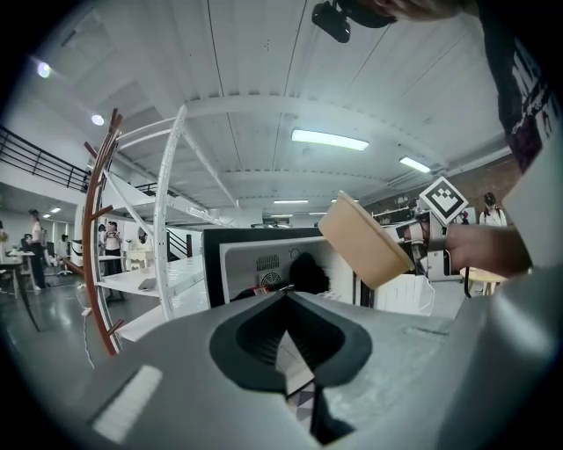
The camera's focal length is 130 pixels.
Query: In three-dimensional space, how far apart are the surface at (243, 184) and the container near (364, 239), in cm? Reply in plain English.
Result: The surface at (243, 184) and the container near (364, 239) sit about 392.4 cm from each other.
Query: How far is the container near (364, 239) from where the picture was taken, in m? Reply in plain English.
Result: The camera is separated from the container near (364, 239) by 0.097 m.
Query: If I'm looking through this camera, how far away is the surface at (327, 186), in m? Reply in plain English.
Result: The camera sees the surface at (327, 186) at a depth of 4.058 m.
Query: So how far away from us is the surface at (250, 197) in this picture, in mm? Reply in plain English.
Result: From the lens, the surface at (250, 197) is about 4661 mm away.
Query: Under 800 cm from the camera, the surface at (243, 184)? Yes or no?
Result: Yes.
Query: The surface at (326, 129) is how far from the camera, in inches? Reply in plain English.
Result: The camera is separated from the surface at (326, 129) by 70.7 in.
